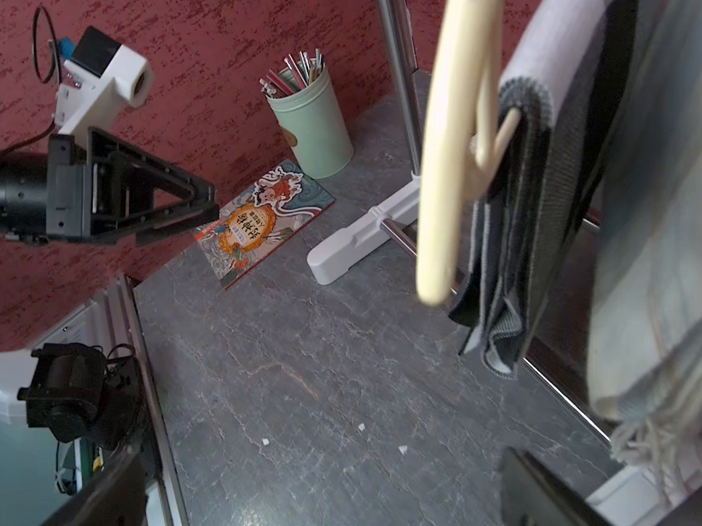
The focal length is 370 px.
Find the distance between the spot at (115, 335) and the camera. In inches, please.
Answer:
Looks like 24.0in.
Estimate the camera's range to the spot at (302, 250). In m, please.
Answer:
I'd say 0.594m.
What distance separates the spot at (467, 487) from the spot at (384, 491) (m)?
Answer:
~0.076m
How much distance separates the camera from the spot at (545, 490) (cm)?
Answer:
8.4cm, roughly.
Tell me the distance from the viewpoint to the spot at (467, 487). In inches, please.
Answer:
About 13.8in from the camera.
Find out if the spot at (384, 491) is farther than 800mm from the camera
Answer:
no
